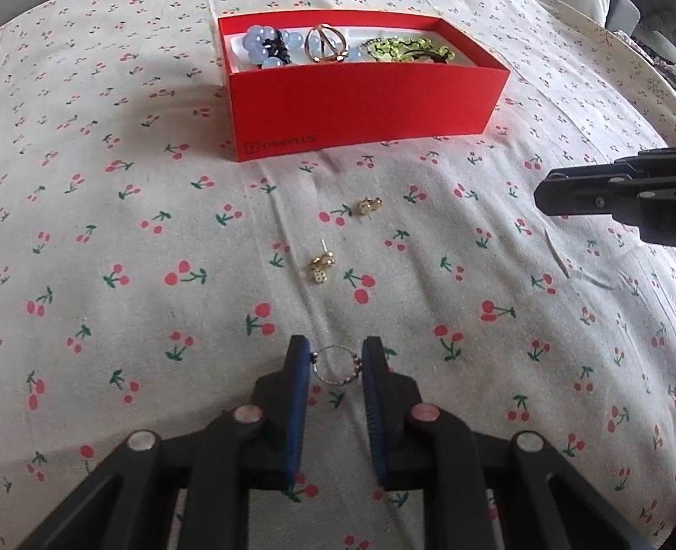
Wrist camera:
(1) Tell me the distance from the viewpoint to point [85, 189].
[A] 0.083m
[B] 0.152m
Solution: B
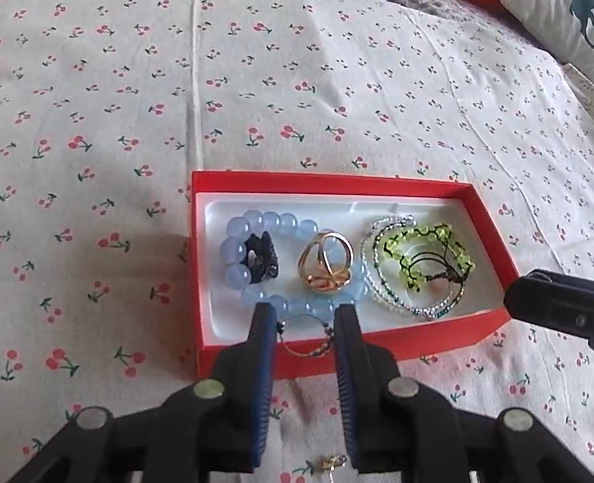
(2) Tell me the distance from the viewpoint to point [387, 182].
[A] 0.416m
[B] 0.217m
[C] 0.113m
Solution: B
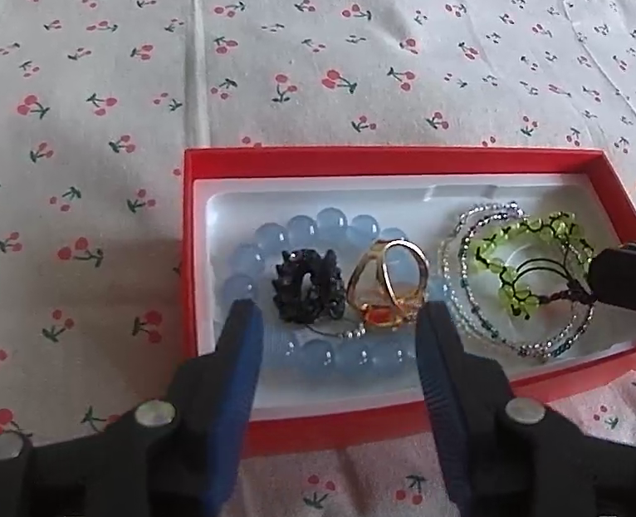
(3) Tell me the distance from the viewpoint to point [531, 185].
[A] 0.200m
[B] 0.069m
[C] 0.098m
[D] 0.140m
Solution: A
